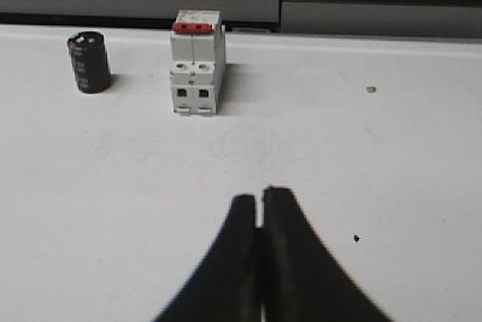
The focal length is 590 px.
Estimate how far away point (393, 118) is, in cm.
48.6
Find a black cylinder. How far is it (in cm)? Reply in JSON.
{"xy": [86, 46], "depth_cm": 49.3}
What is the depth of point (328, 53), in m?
0.568
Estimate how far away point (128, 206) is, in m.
0.408
